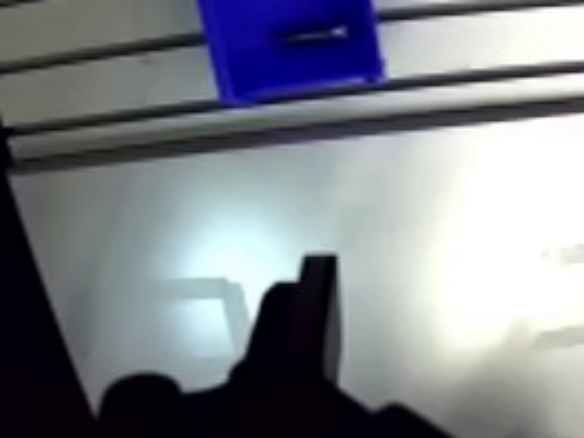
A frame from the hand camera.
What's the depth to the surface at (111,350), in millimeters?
700 mm
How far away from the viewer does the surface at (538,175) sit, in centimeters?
59.0 cm
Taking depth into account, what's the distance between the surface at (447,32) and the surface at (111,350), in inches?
14.9 in
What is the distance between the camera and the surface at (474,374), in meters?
0.682 m
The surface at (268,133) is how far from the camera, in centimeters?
60.2 cm
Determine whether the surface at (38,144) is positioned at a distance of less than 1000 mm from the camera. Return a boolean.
true
